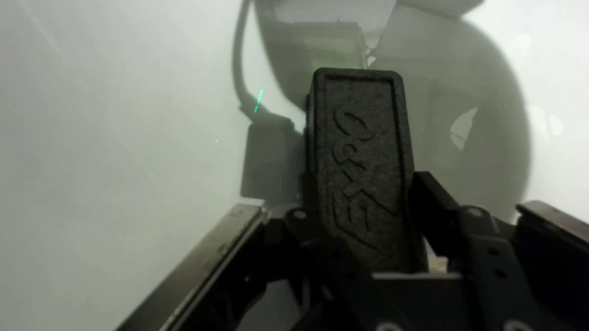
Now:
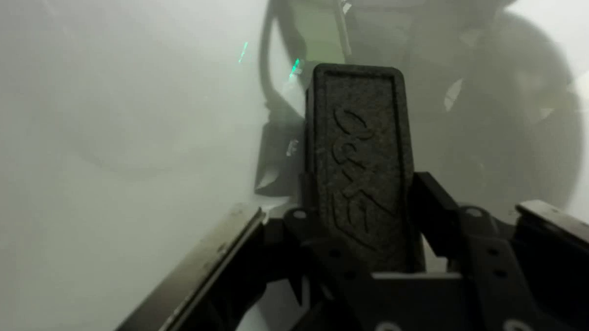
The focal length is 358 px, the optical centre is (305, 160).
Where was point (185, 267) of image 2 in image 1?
on the gripper
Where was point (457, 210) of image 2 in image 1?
on the gripper
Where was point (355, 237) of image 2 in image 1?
moved
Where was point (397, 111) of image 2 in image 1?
moved
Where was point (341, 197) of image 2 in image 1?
moved
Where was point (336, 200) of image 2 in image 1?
moved
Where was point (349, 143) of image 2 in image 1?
moved
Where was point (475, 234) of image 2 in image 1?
on the gripper
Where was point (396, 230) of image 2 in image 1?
moved
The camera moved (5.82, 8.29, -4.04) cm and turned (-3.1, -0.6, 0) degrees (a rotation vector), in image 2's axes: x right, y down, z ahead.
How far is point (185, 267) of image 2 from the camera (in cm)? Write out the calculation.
Match in image 1: it moves with the camera, so can't triangulate
Depth by eye: about 9.5 cm
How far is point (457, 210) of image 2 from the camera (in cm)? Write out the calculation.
Match in image 1: it moves with the camera, so can't triangulate
Depth by eye: about 12.7 cm
